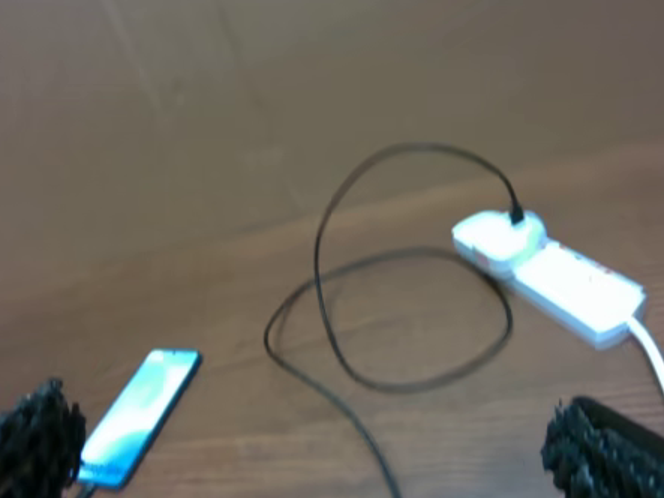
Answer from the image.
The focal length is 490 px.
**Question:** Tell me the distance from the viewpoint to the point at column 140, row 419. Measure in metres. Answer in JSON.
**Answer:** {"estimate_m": 0.492}

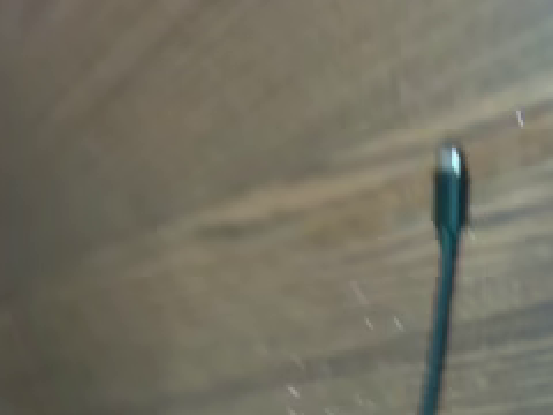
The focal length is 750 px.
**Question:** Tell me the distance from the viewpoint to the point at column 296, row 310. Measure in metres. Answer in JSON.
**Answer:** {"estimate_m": 0.310}

